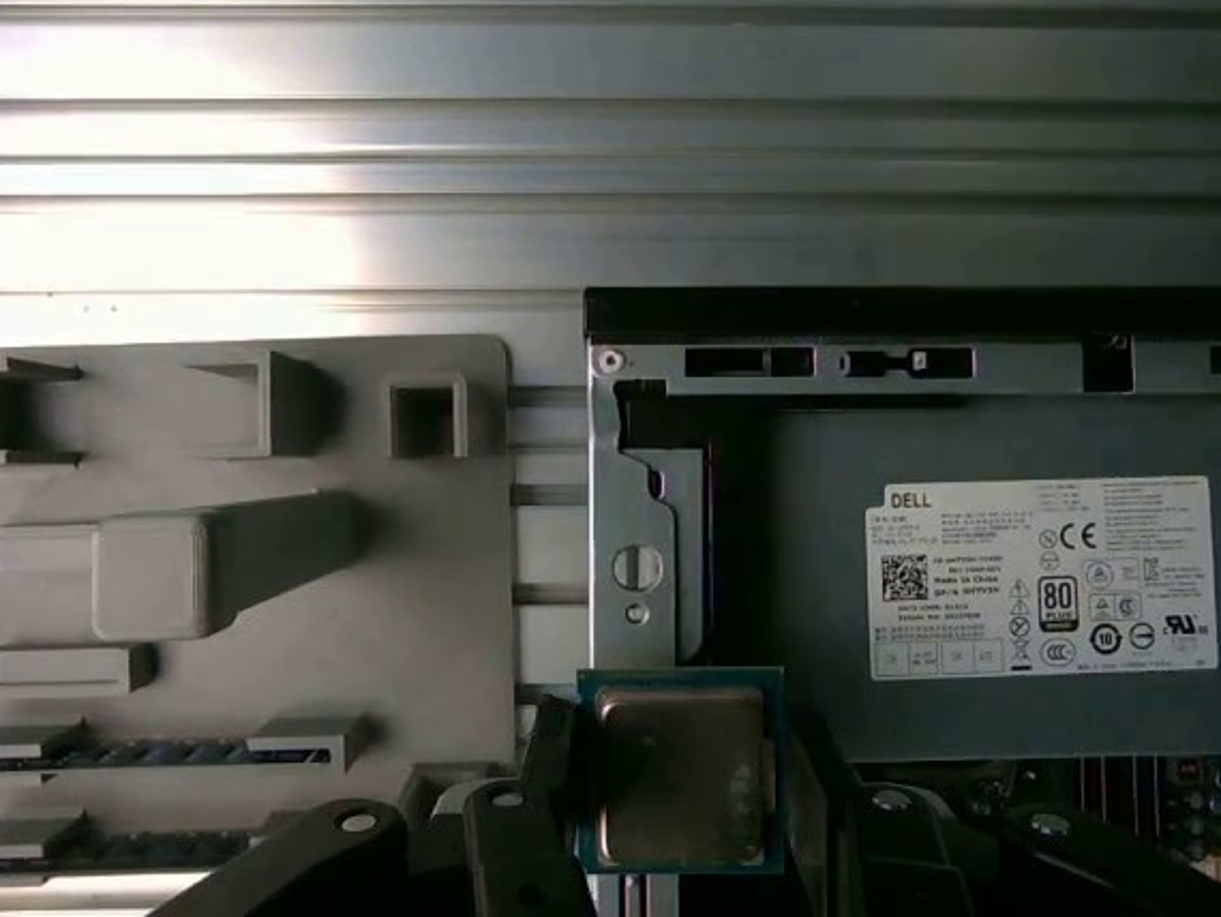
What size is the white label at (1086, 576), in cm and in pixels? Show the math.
Real size ≈ 7.7 cm
Endpoints: (867, 582), (1212, 573)
Size in pixels = √((1212 − 867)² + (582 − 573)²) = 345 px
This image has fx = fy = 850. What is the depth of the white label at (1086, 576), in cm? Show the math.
Depth = focal length × real size ÷ size in pixels = 850 × 7.7 ÷ 345 = 19.0 cm
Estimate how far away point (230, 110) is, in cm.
34.7
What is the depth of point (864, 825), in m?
0.10
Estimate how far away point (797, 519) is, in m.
0.18
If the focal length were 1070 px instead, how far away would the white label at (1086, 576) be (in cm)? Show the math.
Depth = focal length × real size ÷ size in pixels = 1070 × 7.7 ÷ 345 = 23.9 cm
